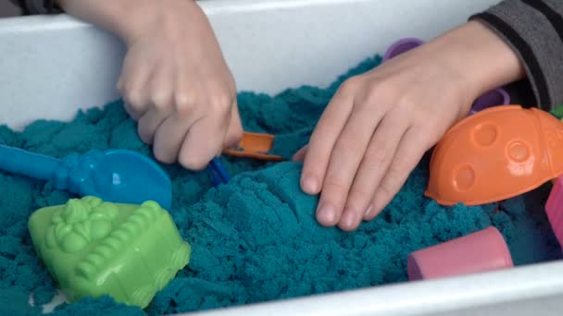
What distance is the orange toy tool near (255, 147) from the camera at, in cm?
About 57.6 centimetres.
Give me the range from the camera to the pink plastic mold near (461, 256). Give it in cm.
About 43.9 centimetres.
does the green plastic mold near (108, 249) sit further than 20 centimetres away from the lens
Yes.
